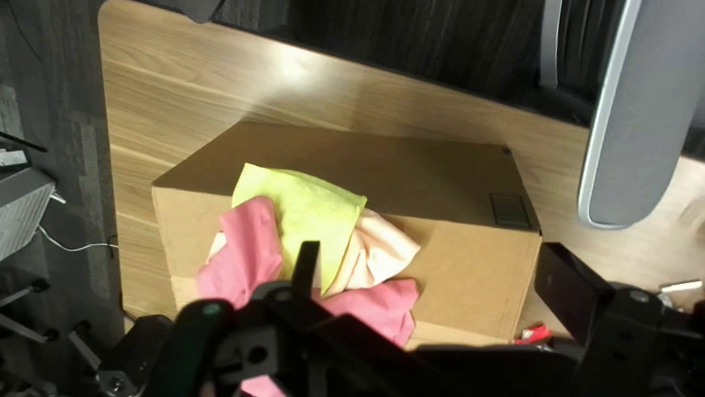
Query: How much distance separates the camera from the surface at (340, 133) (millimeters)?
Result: The depth is 677mm.
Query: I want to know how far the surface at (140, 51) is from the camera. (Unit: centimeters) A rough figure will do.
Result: I'd estimate 69cm.
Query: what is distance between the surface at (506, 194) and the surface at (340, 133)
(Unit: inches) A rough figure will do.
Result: They're about 12in apart.
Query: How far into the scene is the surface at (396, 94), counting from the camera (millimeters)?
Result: Close to 643mm.
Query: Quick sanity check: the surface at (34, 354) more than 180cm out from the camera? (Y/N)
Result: Y.
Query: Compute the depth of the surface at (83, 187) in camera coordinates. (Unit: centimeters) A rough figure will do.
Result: 183cm or so.
